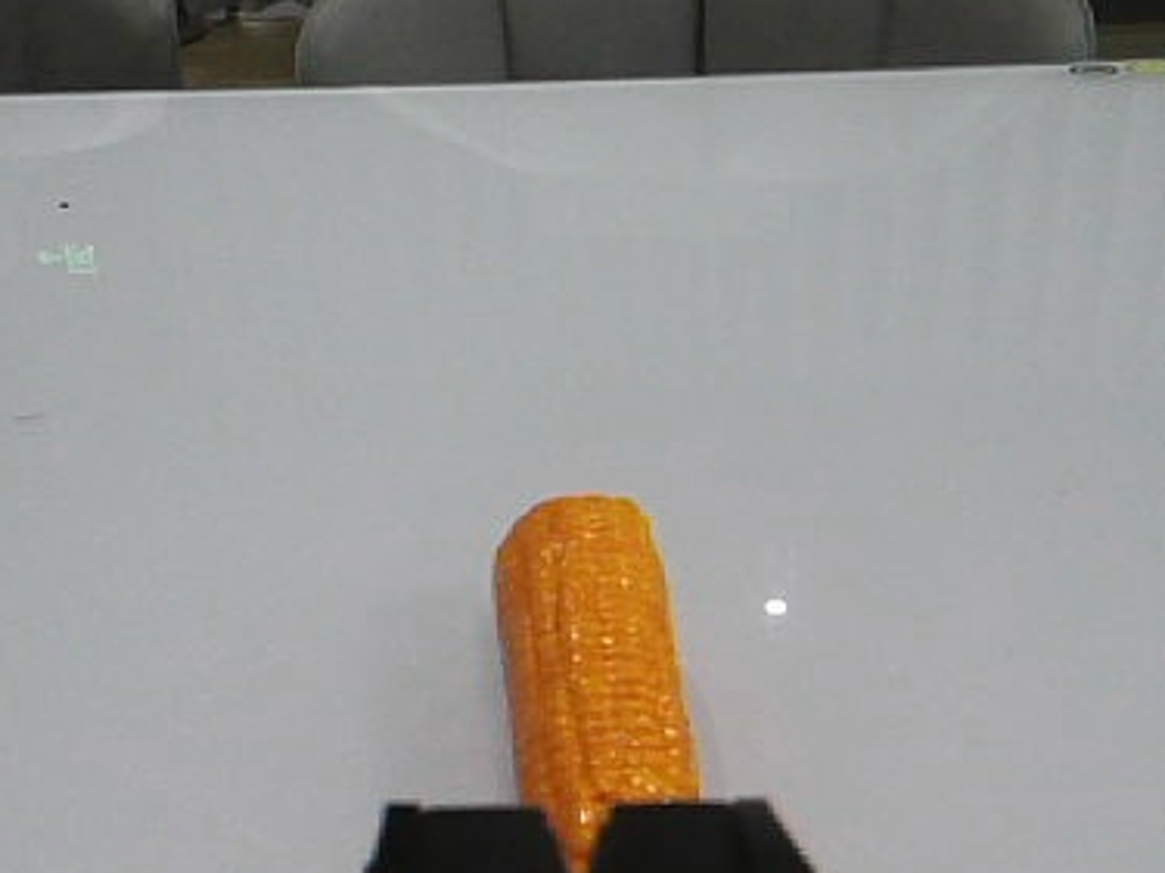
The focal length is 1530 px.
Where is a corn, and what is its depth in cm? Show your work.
Location: (582, 594)
Opposite edges: (511, 701), (679, 672)
Apparent size = sqrt((679 - 511)**2 + (701 - 672)**2) = 170 px
Real size ~ 3.8 cm
Distance from the camera = focal length * real size / apparent size = 1530 * 3.8 / 170 = 34.2 cm
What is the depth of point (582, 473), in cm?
48.6
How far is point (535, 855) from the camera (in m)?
0.111
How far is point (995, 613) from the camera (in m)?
0.412
